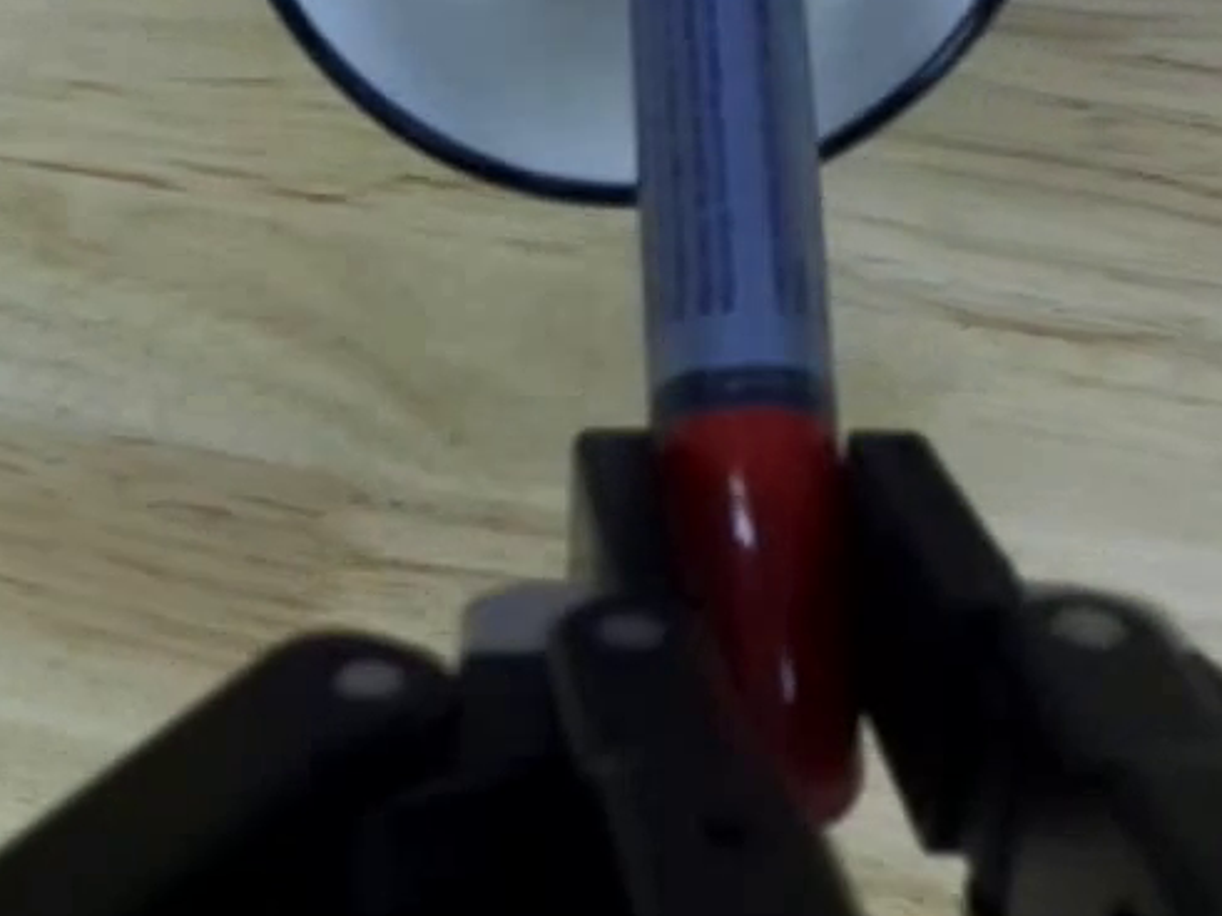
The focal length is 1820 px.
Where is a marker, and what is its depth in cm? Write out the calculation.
Location: (730, 145)
Edge pixels: (641, 241), (820, 229)
Size in pixels = √((820 - 641)² + (241 - 229)²) = 179 px
True size ≈ 1.7 cm
Depth = focal length · true size / size in pixels = 1820 · 1.7 / 179 = 17.3 cm
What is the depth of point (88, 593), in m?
0.362
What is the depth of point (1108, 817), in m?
0.104
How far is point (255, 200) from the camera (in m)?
0.322
